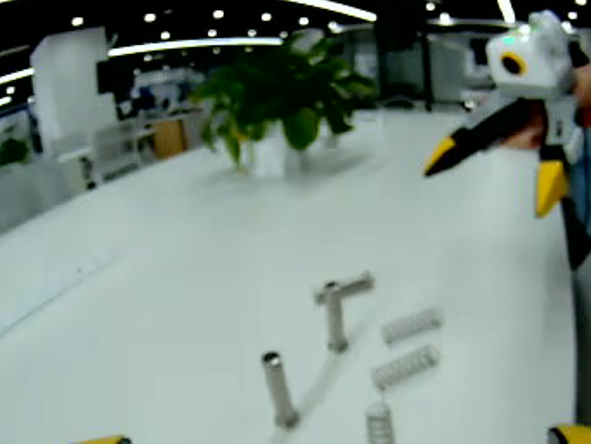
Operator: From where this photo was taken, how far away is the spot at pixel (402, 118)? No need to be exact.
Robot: around 159 centimeters
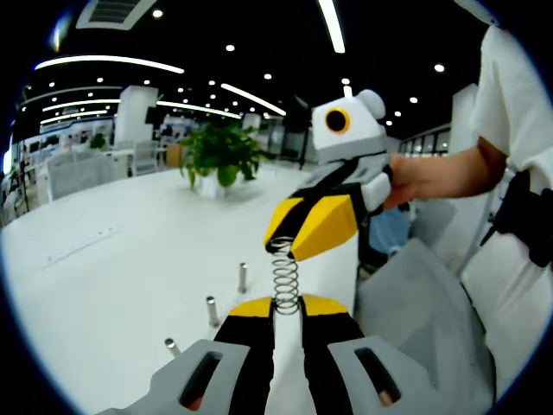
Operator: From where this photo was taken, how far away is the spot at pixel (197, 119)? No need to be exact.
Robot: around 518 centimeters
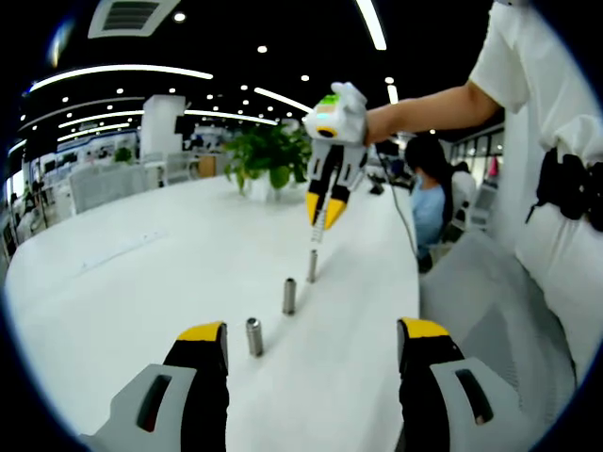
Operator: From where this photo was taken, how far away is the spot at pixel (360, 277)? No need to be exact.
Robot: around 36 centimeters
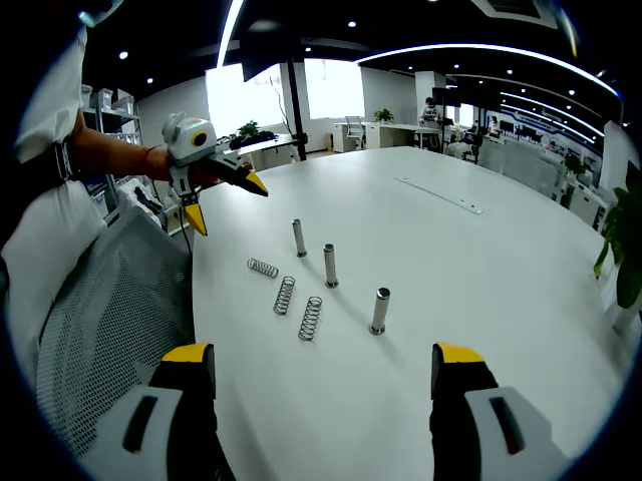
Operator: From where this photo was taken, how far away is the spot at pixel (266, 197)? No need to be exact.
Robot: around 55 centimeters
